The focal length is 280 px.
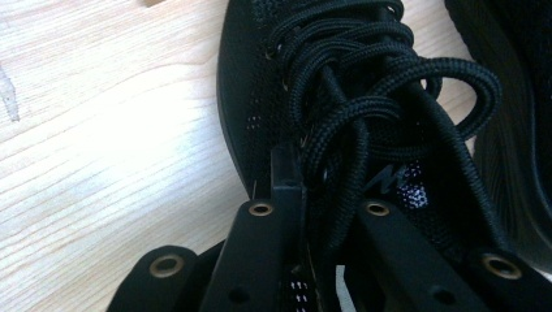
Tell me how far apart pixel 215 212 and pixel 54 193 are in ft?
0.309

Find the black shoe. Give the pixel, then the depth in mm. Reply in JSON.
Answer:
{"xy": [363, 111], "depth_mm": 83}

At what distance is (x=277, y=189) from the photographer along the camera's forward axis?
0.080 meters

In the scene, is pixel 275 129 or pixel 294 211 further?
pixel 275 129

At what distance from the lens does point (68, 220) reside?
15.7cm

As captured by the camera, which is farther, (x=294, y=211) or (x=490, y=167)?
(x=490, y=167)

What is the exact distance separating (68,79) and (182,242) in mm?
128

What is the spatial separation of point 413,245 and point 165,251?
0.182ft

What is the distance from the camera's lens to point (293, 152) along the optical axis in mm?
97

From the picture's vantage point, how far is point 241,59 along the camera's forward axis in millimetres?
159

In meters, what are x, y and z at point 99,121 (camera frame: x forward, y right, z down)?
(0.172, -0.107, -0.021)

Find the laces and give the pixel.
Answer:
[391,83]

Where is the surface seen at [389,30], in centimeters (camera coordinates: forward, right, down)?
(10.3, 4.2, -4.6)

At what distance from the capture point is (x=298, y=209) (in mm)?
81

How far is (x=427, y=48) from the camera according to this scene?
18.9 centimetres

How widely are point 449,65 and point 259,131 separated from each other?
8.0cm

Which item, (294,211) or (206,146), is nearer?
(294,211)

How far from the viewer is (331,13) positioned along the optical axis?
12.5cm

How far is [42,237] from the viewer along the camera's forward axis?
0.509 ft
